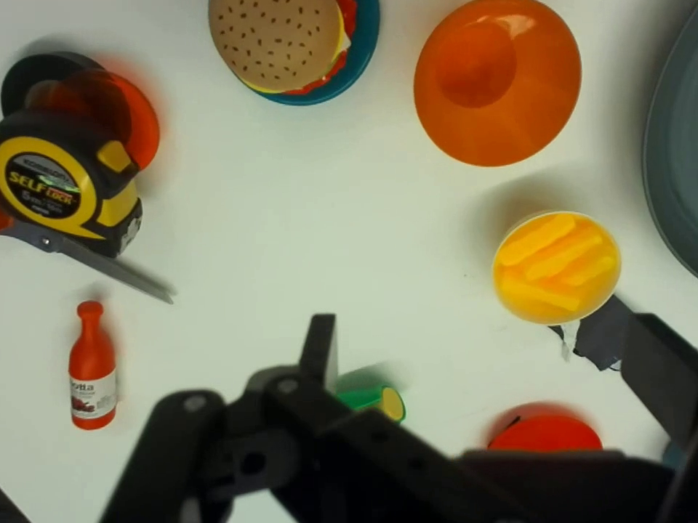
depth to point (100,121): 33.2 cm
point (283,161) observed depth: 35.5 cm
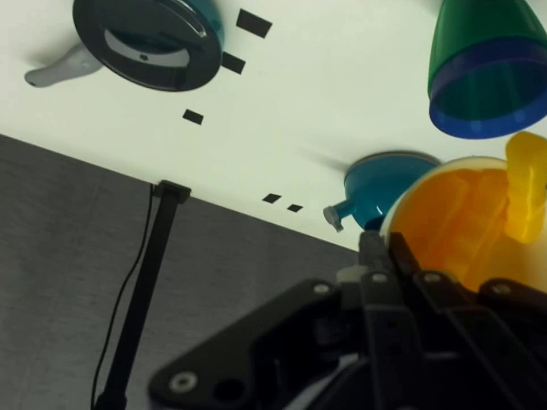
depth to point (76,191): 85.8 cm
point (399,393) observed depth: 7.3 cm
